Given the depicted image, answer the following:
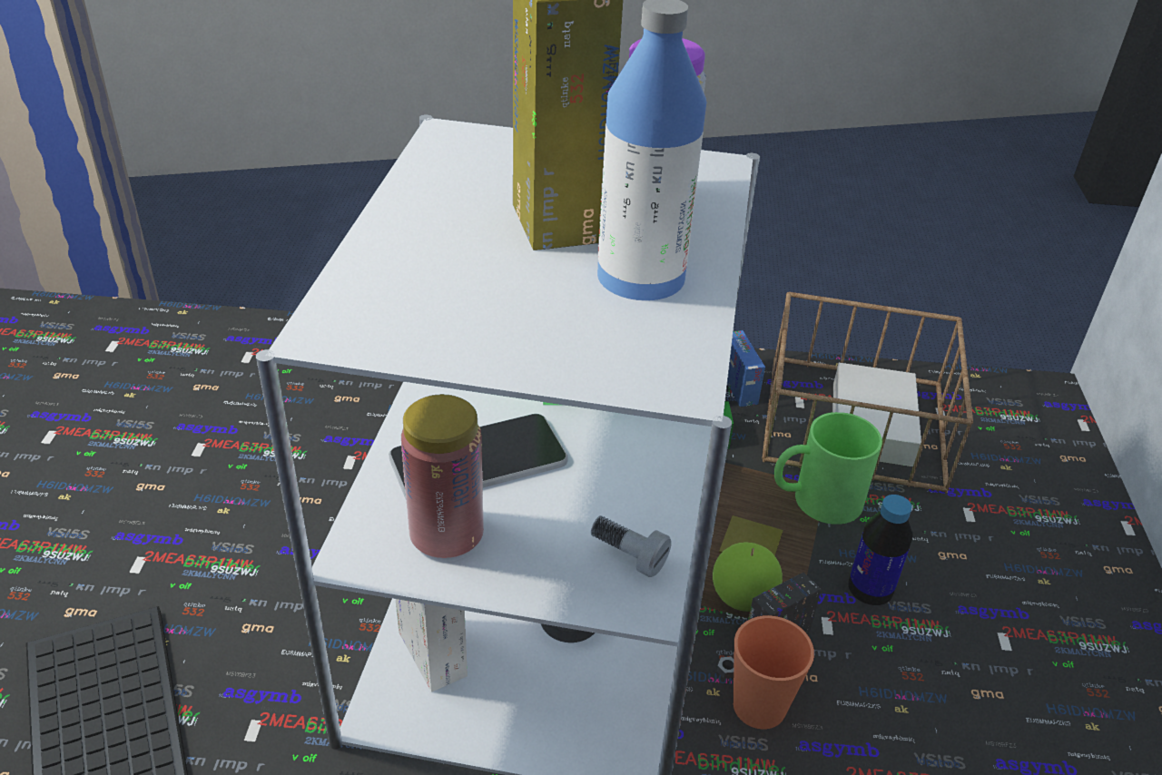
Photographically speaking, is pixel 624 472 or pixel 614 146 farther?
pixel 624 472

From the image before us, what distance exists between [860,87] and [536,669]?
10.633ft

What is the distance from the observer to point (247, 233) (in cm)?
321.9

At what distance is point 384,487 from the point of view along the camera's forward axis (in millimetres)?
976

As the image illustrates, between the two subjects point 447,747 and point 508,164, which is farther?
point 447,747

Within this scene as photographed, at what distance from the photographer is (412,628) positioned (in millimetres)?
1071

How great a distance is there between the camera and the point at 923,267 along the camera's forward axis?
322.7 centimetres

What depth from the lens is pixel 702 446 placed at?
1.04 m

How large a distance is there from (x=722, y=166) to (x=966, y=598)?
0.58 meters

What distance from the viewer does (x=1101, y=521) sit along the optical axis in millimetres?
1318

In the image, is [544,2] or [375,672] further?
[375,672]

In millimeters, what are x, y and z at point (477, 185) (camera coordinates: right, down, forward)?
(-91, -176, 940)

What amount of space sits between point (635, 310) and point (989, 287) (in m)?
2.63

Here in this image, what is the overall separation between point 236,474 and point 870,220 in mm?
2585

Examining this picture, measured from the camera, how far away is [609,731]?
105.6 centimetres

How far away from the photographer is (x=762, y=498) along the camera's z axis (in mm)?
1325

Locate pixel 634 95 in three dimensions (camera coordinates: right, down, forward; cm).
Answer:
(3.6, -19.6, 72.2)
